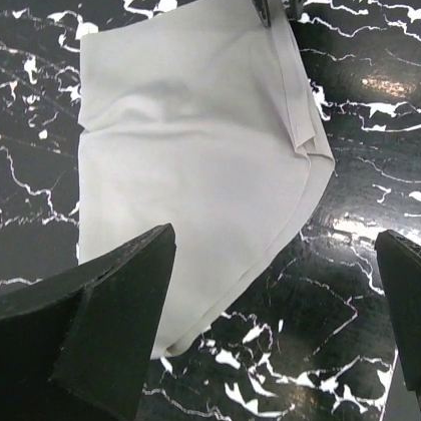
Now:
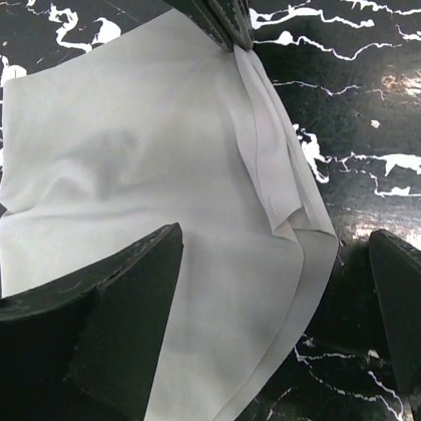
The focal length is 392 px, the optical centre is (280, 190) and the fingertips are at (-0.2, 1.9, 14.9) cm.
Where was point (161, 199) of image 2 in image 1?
[211, 126]
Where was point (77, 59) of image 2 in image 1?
[143, 23]
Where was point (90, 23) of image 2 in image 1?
out of view
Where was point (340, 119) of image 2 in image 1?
[340, 77]
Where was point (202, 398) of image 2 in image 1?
[232, 266]
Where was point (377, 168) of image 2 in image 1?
[364, 112]
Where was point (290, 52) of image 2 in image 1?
[306, 28]
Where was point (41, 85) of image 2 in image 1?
[113, 40]
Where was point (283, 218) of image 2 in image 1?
[301, 142]
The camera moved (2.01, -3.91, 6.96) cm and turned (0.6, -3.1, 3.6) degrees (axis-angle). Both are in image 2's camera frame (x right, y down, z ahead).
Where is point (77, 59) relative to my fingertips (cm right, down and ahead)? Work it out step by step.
In image 1: (143, 23)
Lens distortion: small
With the camera's turn undone = (143, 23) rotated by (-0.6, 3.1, -3.6) degrees = (157, 39)
Disparity in x = 157 - 77 = 80 px
Pixels from centre = 157 - 280 = -123 px
Depth = (focal length * move right - pixels from centre * move ahead) / disparity = (392 * 2.01 - (-123) * 6.96) / 80 = (787.92 - (-856.08)) / 80 = 1644 / 80 = 20.6 cm
Right of the camera = (x - centre x) * depth / focal length = (77 - 280) * 20.6 / 392 = -10.7 cm
Down from the camera = (y - centre y) * depth / focal length = (59 - 190) * 20.6 / 392 = -6.9 cm
From the fingertips = (right, down, depth) - fingertips = (-10.7, -6.9, 20.6) - (-0.2, 1.9, 14.9) = (-10.5, -8.8, 5.7) cm
Would closing now pinch that exact spot? no
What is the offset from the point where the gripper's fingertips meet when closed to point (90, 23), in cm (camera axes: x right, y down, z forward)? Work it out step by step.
In image 1: out of view, so can't triangulate
Depth by eye ~ 21.2 cm
Right of the camera = (x - centre x) * depth / focal length = (90 - 280) * 21.2 / 392 = -10.3 cm
Down from the camera = (y - centre y) * depth / focal length = (23 - 190) * 21.2 / 392 = -9.0 cm
From the fingertips = (right, down, depth) - fingertips = (-10.3, -9.0, 21.2) - (-0.2, 1.9, 14.9) = (-10.1, -10.9, 6.3) cm
Would closing now pinch that exact spot? no
